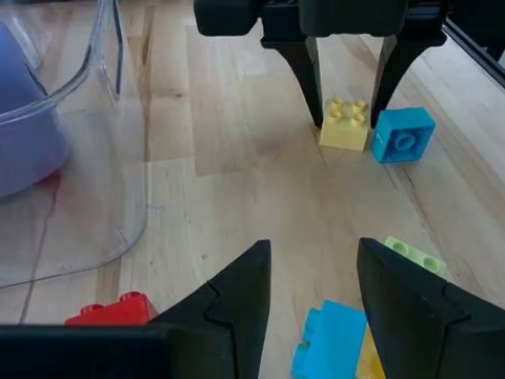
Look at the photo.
Input: Seen from the wrist camera, if the gripper carried a box over to the red block @ x=132, y=311, which way would the gripper move, right or left?
Output: left
Input: If a spotlight sweeping sideways lit the yellow block @ x=344, y=131 first and then the red block @ x=132, y=311, which way was it moving, right or left?
Output: left
Input: Were the photo printed and hung upside down on a wall, which of the red block @ x=132, y=311 or the yellow block @ x=344, y=131 would be seen nearer the ceiling?
Output: the red block
